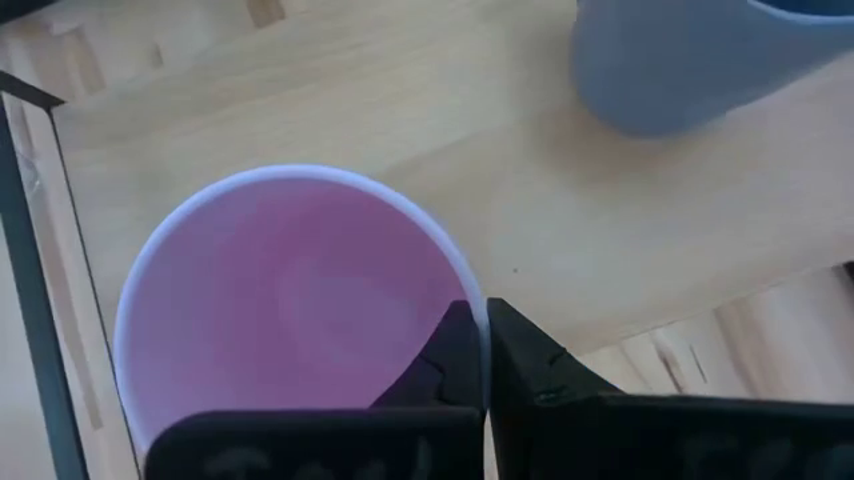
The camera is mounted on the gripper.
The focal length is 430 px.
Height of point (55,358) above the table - 3 cm
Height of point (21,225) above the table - 3 cm
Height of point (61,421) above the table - 3 cm
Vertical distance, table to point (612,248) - 0 cm
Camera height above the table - 19 cm
